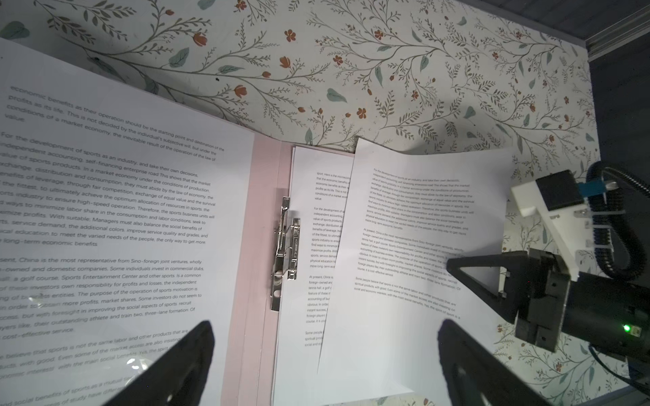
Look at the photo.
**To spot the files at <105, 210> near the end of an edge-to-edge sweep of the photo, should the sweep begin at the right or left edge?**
right

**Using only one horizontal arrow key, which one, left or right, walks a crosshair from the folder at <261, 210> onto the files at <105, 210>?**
left

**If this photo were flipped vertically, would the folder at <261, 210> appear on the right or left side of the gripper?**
left

